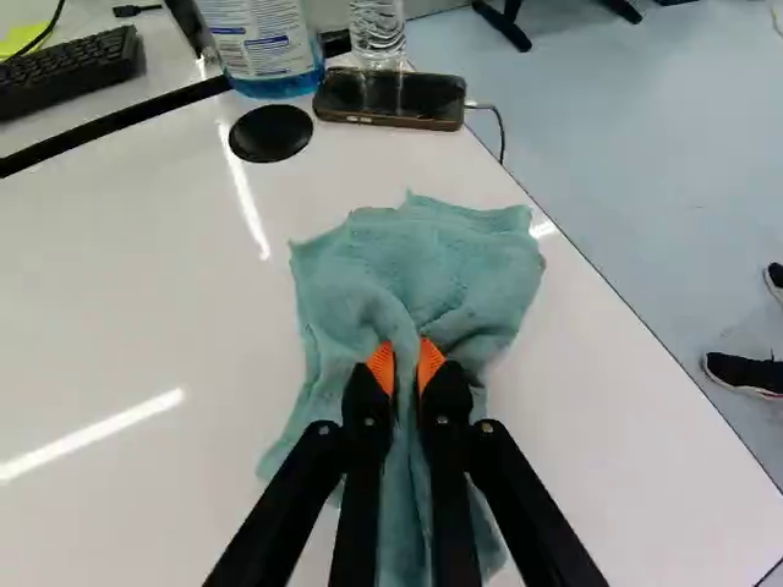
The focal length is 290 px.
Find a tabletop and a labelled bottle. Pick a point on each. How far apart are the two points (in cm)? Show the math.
Tabletop: at (109, 295), depth: about 23.7 cm
Labelled bottle: at (257, 38), depth: about 27.7 cm
Difference across the image: about 27.1 cm
Depth difference = 27.7 - 23.7 = 4.0 cm
Straight-line distance = sqrt(difference across the image^2 + depth difference^2) = sqrt(27.1^2 + 4.0^2) = 27.4 cm
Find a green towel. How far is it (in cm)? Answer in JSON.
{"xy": [423, 274], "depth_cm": 17.0}
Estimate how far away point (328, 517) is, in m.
0.177
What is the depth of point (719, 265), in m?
1.142
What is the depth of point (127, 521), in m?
0.175
